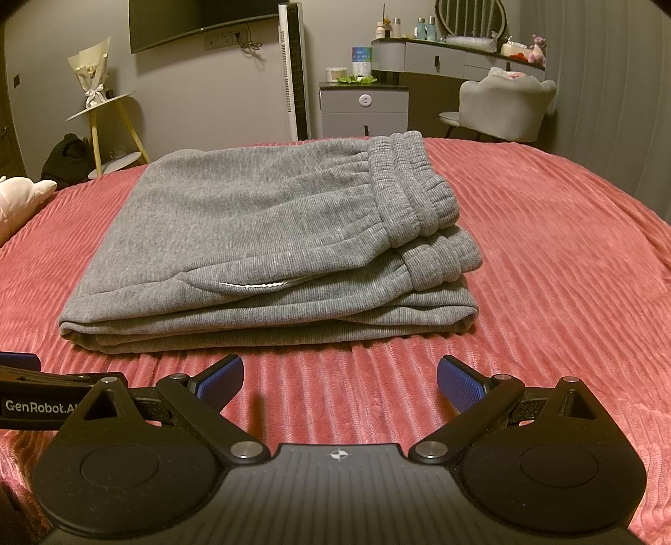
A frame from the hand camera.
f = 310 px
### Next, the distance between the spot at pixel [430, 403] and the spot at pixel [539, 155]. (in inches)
23.7

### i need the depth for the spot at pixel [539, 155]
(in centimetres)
50.9

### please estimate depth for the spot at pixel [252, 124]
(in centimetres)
173.6

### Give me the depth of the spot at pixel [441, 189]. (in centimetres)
18.9

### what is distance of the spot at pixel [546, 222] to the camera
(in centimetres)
32.9

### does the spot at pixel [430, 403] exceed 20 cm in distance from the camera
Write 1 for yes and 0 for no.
0

